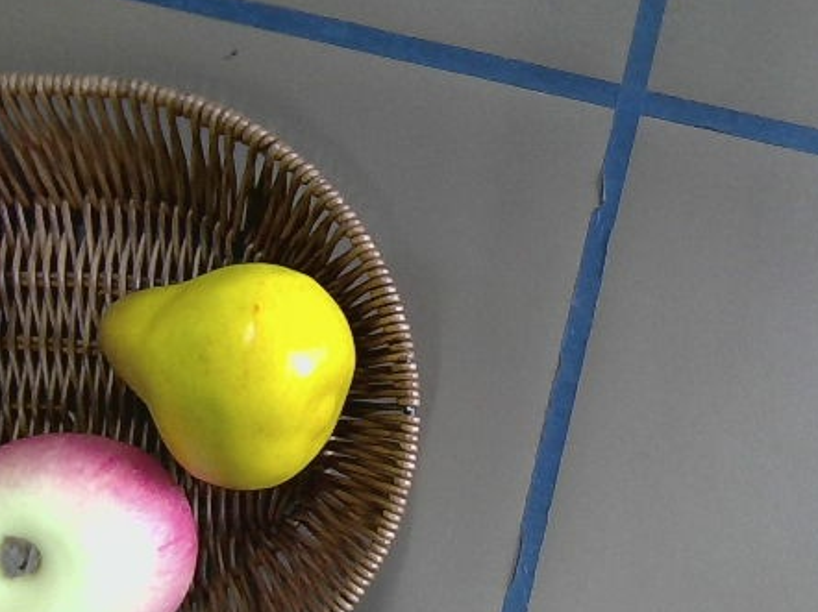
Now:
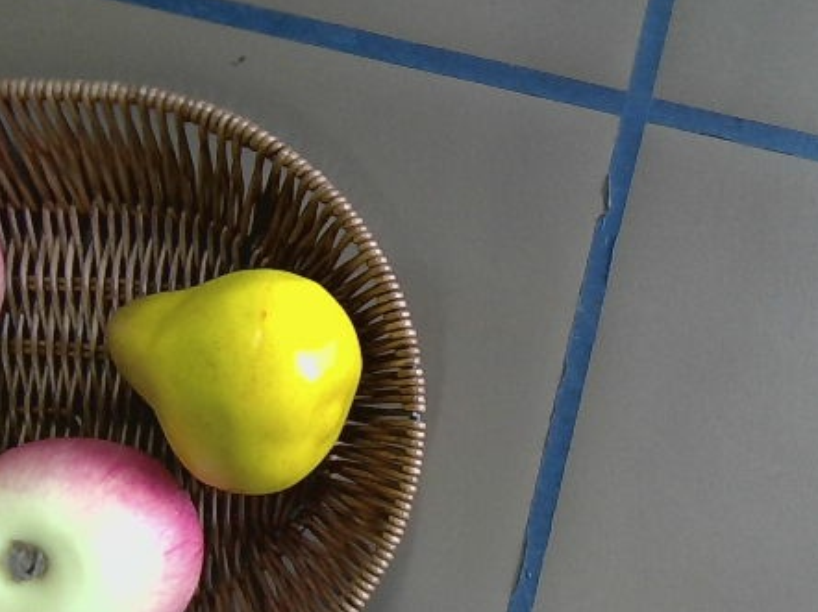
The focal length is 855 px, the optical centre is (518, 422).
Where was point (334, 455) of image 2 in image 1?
[328, 450]
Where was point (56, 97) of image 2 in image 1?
[47, 91]
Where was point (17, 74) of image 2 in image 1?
[8, 69]
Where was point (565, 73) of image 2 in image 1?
[559, 65]
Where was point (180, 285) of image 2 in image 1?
[173, 280]
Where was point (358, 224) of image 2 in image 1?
[351, 218]
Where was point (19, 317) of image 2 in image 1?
[11, 313]
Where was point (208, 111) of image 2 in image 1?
[199, 105]
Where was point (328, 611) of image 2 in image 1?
[323, 606]
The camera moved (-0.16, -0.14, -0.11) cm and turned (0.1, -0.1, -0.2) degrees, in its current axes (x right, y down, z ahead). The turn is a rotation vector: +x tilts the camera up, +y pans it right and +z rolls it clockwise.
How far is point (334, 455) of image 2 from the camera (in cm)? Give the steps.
Same point in image 1: (328, 450)
Lens distortion: small
Corrected for the turn = (328, 450) rotated by (-0.1, 0.1, 0.2) degrees = (329, 451)
Shift in x = 329 - 334 = -5 px, too small to triangulate
Depth by eye ≈ 33.7 cm
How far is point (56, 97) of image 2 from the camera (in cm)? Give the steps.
Same point in image 1: (47, 91)
Lens distortion: small
Corrected for the turn = (47, 91) rotated by (-0.1, 0.1, 0.2) degrees = (50, 91)
Shift in x = 50 - 56 = -6 px, too small to triangulate
Depth by eye ≈ 30.0 cm
